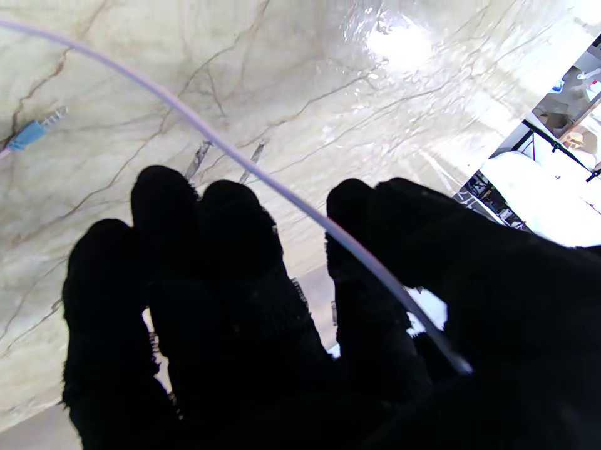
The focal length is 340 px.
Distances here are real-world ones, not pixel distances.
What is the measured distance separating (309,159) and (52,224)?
0.722 ft

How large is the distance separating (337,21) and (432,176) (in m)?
0.510

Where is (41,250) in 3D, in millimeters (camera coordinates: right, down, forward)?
(-167, 17, 218)

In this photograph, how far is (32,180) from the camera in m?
0.180

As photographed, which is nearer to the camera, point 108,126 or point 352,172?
point 108,126

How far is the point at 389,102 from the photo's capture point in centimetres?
35.6

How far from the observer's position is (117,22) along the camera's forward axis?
0.497 feet

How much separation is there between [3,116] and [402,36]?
280 millimetres

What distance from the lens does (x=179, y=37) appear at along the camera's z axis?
0.173 metres

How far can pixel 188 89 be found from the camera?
199mm

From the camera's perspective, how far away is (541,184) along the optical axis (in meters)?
4.259

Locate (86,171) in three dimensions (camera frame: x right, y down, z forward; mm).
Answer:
(-124, -31, 197)

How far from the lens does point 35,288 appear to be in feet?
0.790

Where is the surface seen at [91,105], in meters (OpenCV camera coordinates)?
(-0.105, -0.060, 0.171)

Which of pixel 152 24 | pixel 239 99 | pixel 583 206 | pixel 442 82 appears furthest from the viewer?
pixel 583 206

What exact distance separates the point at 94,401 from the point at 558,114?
97.85 inches

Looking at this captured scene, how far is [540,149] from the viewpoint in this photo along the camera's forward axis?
180.34 inches

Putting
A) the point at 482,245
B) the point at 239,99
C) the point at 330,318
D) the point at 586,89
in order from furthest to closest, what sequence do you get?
the point at 586,89, the point at 330,318, the point at 239,99, the point at 482,245

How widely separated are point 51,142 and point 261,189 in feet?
0.592

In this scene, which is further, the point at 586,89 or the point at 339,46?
the point at 586,89

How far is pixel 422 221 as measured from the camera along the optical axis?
76 millimetres

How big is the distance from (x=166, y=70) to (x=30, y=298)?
0.195 metres

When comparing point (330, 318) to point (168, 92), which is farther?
point (330, 318)
